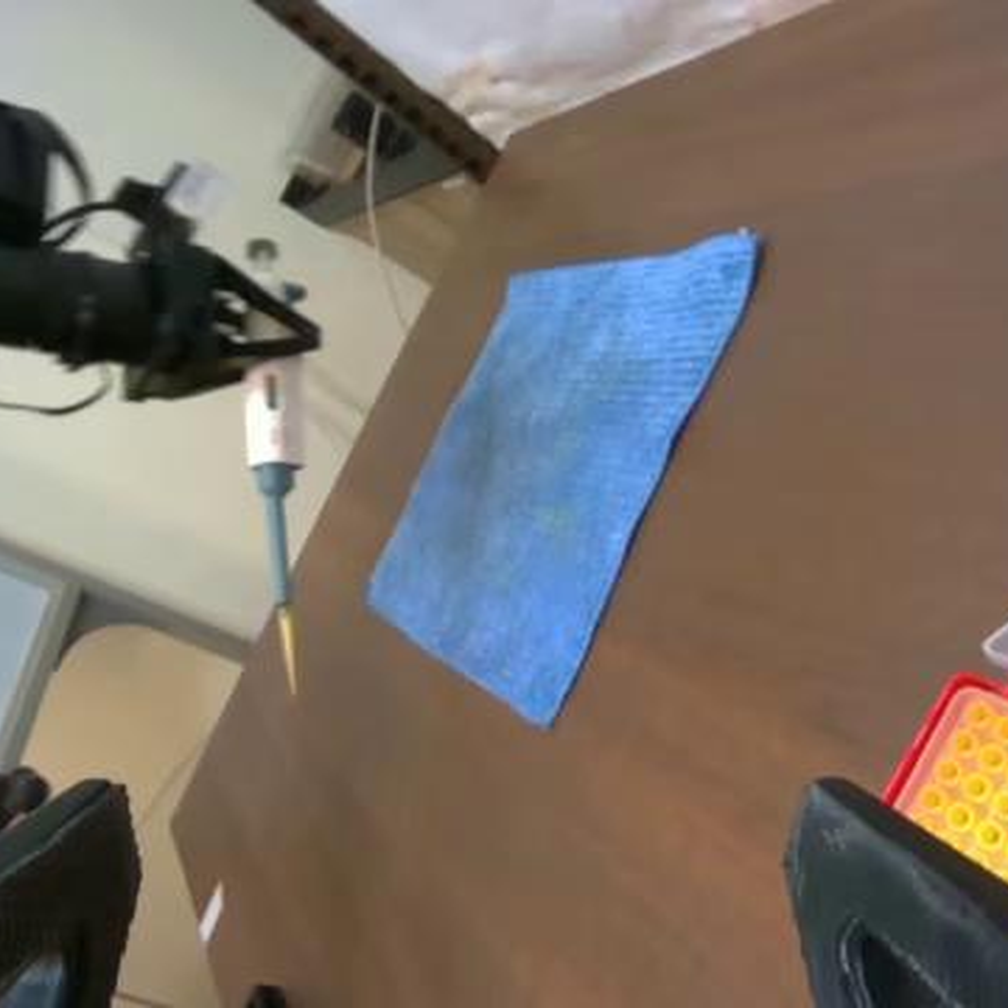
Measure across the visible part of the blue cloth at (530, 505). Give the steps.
Real size ≈ 30.4 cm
Endpoints: (456, 666), (645, 257)
Size in pixels = √((645 - 456)² + (666 - 257)²) = 451 px
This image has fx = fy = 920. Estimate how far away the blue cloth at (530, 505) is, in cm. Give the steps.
Depth = focal length · real size / size in pixels = 920 · 30.4 / 451 = 62.0 cm
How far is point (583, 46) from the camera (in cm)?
75.8
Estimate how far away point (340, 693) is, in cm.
73.6
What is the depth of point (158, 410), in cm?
166.1
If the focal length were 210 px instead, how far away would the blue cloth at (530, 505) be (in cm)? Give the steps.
Depth = focal length · real size / size in pixels = 210 · 30.4 / 451 = 14.2 cm
